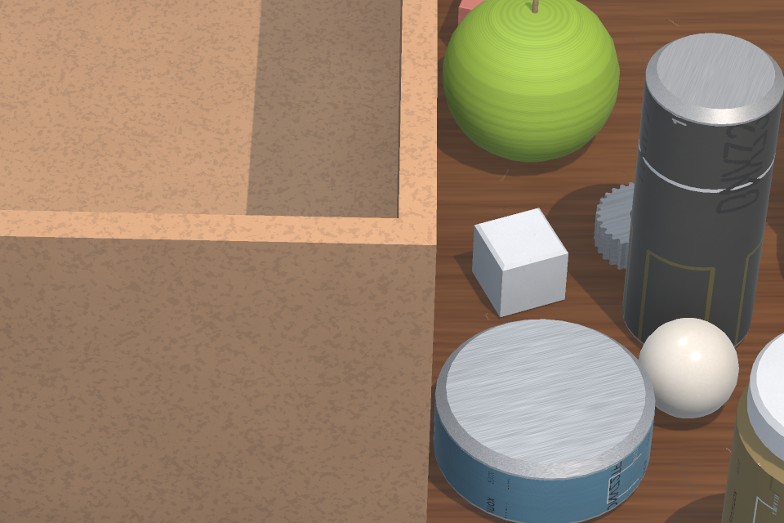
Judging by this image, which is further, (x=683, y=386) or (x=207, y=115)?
(x=207, y=115)

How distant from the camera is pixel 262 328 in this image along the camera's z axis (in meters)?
1.026

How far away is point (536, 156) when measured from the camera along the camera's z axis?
4.131 ft

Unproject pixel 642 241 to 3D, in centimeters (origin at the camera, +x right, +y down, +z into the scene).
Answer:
(9.9, -0.8, 116.6)

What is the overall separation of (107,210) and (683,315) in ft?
0.831

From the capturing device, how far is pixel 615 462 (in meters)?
1.115

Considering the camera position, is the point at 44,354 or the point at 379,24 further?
the point at 379,24

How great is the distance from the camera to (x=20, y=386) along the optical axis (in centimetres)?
104.8

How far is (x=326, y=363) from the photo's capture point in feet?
3.405

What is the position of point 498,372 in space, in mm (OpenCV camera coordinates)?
(41, 43, 1143)

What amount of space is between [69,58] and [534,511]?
1.116 feet

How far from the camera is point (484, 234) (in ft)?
3.963

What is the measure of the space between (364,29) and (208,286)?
13.94 inches

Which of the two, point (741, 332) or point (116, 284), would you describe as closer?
point (116, 284)

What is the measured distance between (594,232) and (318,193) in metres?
0.119

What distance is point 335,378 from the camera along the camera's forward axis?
1.043 metres

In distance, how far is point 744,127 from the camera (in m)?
1.109
